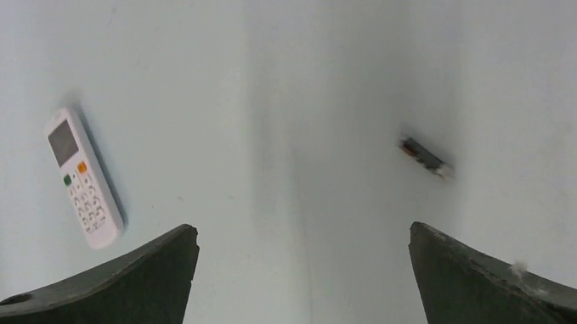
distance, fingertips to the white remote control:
293 mm
